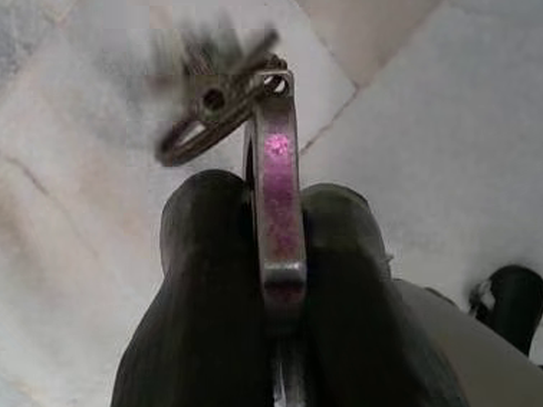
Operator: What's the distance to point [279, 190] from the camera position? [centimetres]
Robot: 7.3 centimetres
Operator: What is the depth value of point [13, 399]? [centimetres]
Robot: 64.5 centimetres
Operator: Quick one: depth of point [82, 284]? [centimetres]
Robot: 63.7 centimetres
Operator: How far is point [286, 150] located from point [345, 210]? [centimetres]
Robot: 1.2 centimetres
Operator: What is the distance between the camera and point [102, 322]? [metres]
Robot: 0.643 metres
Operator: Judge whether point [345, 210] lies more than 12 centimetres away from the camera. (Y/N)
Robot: N
